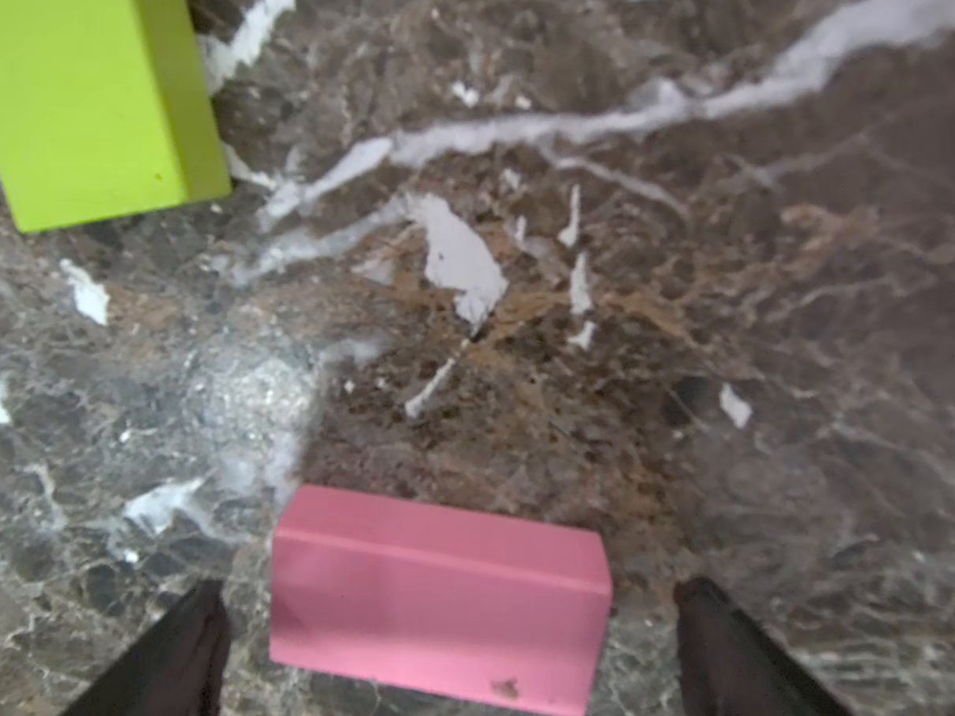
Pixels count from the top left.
### Longest side of the pink block — how long?
a. 37 millimeters
b. 144 millimeters
c. 58 millimeters
d. 91 millimeters
c. 58 millimeters

### Where along the depth axis is the pink block, counting from the camera?
a. 153 millimeters
b. 54 millimeters
c. 91 millimeters
d. 32 millimeters
c. 91 millimeters

